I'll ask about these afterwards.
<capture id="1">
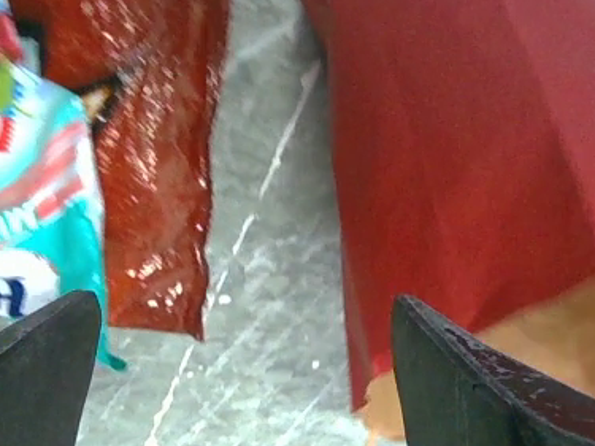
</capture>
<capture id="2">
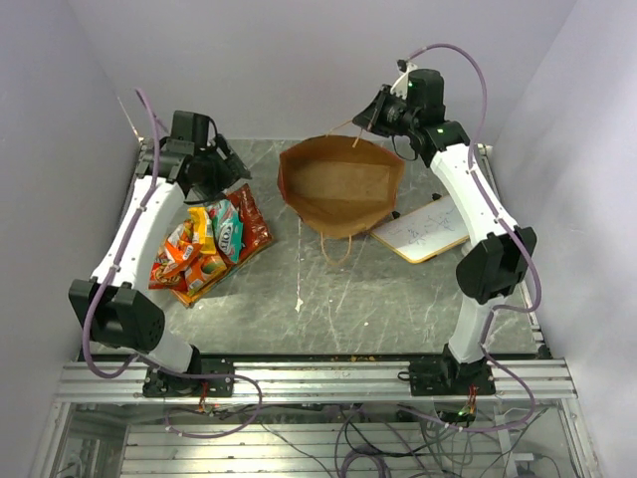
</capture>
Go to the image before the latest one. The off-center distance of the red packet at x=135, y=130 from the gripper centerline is 6 centimetres to the left.
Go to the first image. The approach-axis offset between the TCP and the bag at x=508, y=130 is 10 centimetres.
